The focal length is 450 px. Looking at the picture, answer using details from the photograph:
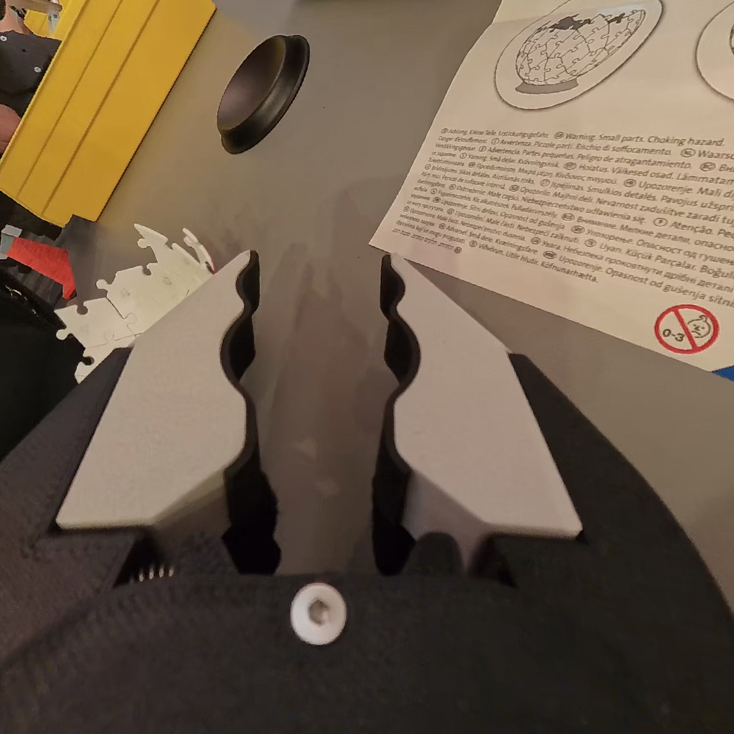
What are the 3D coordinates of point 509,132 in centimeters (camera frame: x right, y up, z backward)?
(5.0, 8.4, -15.8)

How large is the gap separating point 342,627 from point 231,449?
31 mm

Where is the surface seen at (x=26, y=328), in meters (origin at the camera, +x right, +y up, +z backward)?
(-0.234, 0.026, -0.287)

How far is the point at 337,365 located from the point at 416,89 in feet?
0.426

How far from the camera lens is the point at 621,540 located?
6.9 cm

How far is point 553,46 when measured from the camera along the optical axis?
0.508 feet

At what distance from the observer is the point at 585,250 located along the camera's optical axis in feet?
0.440

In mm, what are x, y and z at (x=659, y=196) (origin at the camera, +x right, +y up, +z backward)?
(77, 46, -125)

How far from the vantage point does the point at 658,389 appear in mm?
118

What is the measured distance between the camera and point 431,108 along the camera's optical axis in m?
0.186

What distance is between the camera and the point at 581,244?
135mm

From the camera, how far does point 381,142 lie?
200mm

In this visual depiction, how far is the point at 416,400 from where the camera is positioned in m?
0.085

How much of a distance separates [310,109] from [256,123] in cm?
4.4

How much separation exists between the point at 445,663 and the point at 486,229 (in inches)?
5.25

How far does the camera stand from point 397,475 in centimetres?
7.6

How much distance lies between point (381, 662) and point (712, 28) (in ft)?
0.564
